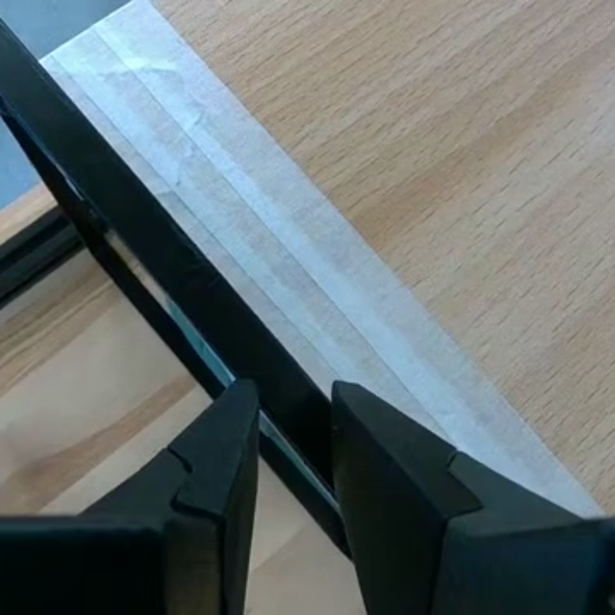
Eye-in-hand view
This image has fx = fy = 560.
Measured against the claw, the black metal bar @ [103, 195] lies left.
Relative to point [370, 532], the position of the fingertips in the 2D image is higher.
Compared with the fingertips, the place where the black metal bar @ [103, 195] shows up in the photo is higher.
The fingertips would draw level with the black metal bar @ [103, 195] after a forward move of 0.023 metres.
